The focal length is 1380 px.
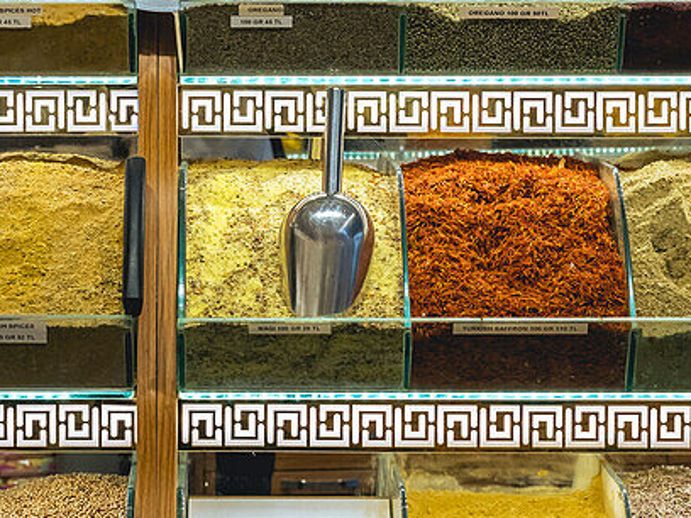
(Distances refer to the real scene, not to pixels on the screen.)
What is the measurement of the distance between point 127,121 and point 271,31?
29 cm

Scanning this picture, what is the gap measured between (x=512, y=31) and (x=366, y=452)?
0.73 m

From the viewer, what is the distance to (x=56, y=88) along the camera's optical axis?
2.25 m

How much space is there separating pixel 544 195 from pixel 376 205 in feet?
0.89

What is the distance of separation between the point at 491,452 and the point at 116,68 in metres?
0.90

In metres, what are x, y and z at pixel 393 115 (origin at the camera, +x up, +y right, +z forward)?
(0.24, 0.08, 2.35)

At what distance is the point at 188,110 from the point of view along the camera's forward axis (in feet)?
7.46

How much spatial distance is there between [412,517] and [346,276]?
48 centimetres

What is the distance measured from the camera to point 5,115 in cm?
226

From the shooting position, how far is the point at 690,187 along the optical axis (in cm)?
238

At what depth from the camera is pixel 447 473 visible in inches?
97.3

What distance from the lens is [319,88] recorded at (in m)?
2.31

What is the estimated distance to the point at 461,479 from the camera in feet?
8.10

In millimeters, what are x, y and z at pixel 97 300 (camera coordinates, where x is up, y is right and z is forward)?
(-67, -390, 2168)

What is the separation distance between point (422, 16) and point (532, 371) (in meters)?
0.58

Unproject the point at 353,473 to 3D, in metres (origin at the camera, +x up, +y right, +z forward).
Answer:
(-0.37, 0.01, 2.45)

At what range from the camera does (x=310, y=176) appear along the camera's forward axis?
238cm

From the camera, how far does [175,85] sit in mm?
2241
